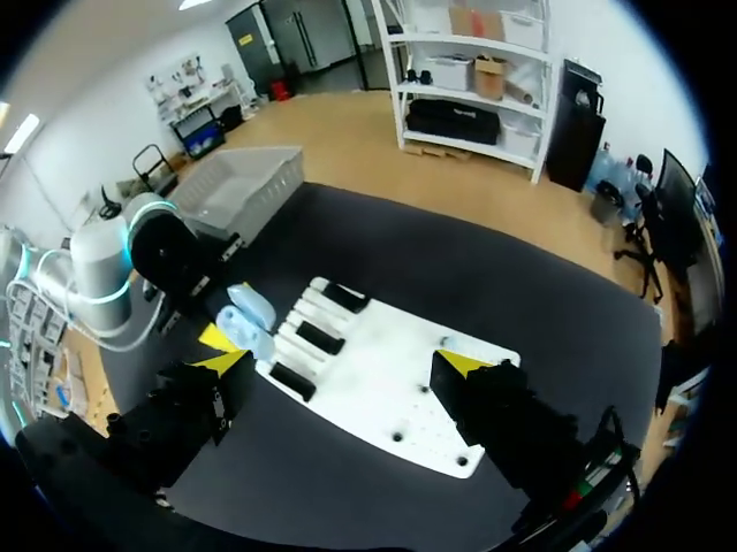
Where along the depth axis is the spot at (438,446), counting from the camera (millimetres)? Answer in JSON.
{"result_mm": 197}
Where along the depth axis is the spot at (397,346), counting from the camera (millimetres)? Answer in JSON.
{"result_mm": 271}
Where along the depth axis is the spot at (517,175), counting from the camera (millimetres)? Answer in JSON.
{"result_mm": 1419}
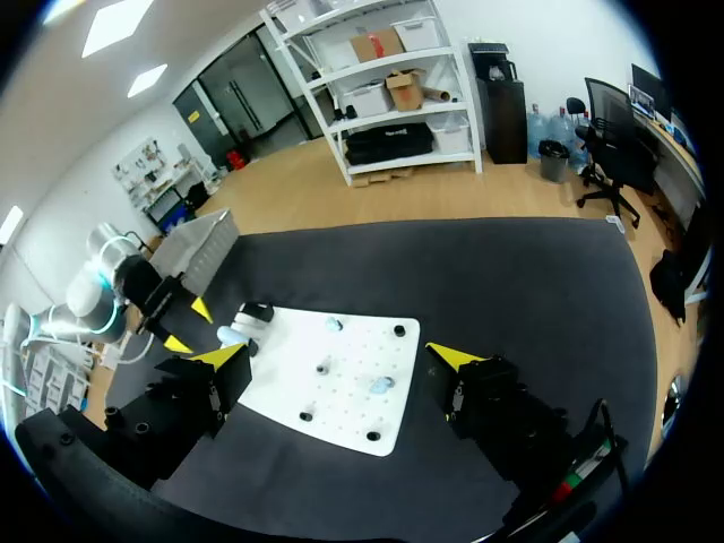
Where along the depth axis is the spot at (181,136), counting from the camera (millimetres)? Answer in JSON.
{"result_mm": 3150}
Where along the depth axis is the spot at (395,160), counting from the camera (millimetres)? Answer in JSON.
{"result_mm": 1818}
Where along the depth axis is the spot at (326,465), counting from the camera (millimetres)? Answer in JSON.
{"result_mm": 189}
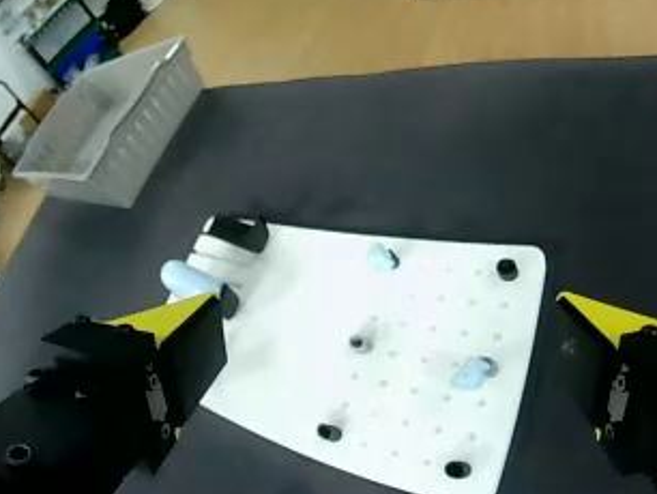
Where along the depth axis is the spot at (404,248), counting from the camera (millimetres)? Answer in JSON.
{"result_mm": 309}
Where along the depth axis is the spot at (402,394), counting from the camera (millimetres)? Answer in JSON.
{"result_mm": 261}
Where along the depth axis is the spot at (293,18), counting from the camera (millimetres)? Answer in JSON.
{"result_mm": 2193}
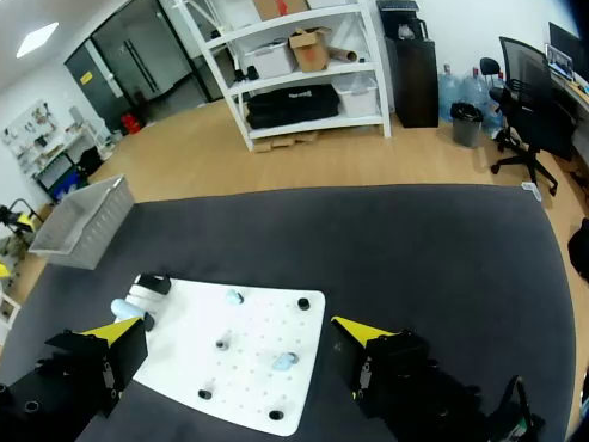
Where along the depth axis is the spot at (90,257), counting from the camera (millimetres)? Answer in JSON.
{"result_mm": 396}
Where along the depth axis is the spot at (84,263), counting from the camera (millimetres)? Answer in JSON.
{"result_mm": 382}
Where along the depth axis is the spot at (325,135), counting from the camera (millimetres)? Answer in JSON.
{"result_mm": 1946}
